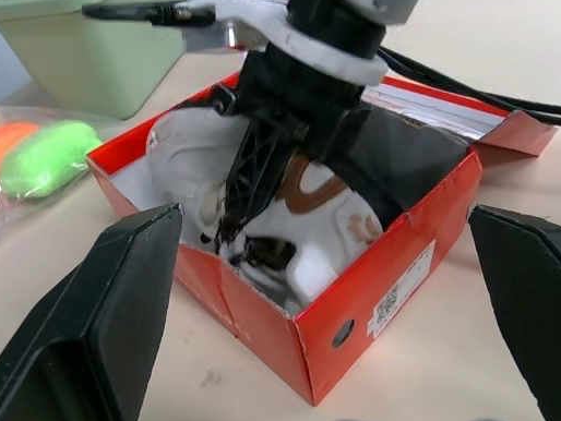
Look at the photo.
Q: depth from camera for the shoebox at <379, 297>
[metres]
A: 0.217
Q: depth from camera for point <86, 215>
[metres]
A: 0.374
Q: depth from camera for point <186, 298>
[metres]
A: 0.286
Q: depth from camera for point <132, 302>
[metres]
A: 0.072
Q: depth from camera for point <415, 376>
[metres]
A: 0.223
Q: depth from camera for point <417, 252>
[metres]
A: 0.230
